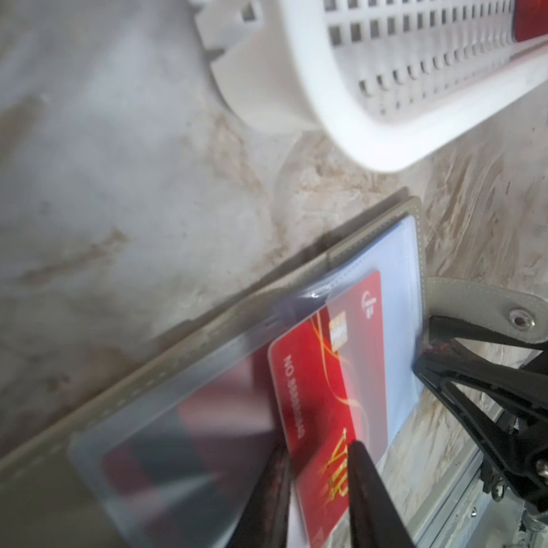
(1) Estimate the sideways and vertical offset of the red credit card at (x=328, y=356) from the gripper's line of sight. Measure in cm.
Solution: 0.3 cm right and 2.3 cm up, roughly.
(2) To get the tool pointing straight at the white basket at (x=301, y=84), which way do I go and by how much (cm)?
Solution: It needs 0.2 cm left and 9.2 cm up.
(3) Ignoring left-right and up-down, how far ahead of the fingers along the gripper's axis is the red credit card at (x=328, y=356) (cm)?
Solution: Still 1.8 cm.
